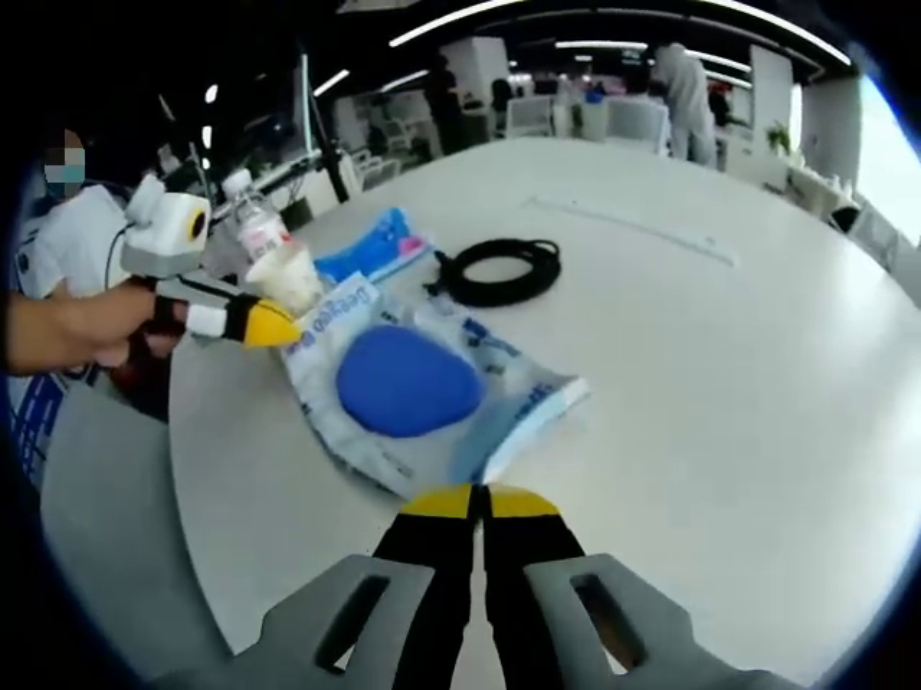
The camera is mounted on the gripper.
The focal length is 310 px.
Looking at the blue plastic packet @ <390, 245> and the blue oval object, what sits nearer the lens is the blue oval object.
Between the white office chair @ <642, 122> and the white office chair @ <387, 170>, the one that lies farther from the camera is the white office chair @ <387, 170>.
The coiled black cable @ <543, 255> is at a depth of 28 centimetres.
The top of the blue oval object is 2 centimetres above the work surface.
